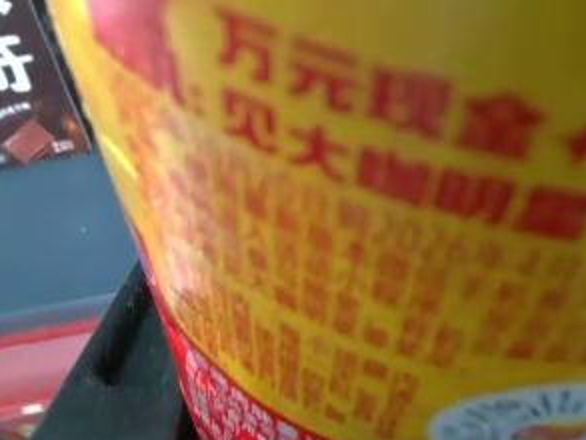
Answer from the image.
Question: Find the distance between the yellow can near [479, 157] and the camera.
Answer: 35 millimetres.

Question: Camera distance of point [295, 125]?
Answer: 37 millimetres.

Question: closer to camera: point [43, 151] or point [213, 7]?
Answer: Point [213, 7].

Question: How much distance lies between the yellow can near [479, 157] and point [213, 7], point to point?
Answer: 16 millimetres.

Question: From the camera, how far is point [309, 161]?
Answer: 38 millimetres.

Question: Distance of point [529, 89] from the lens?
Answer: 32 millimetres.

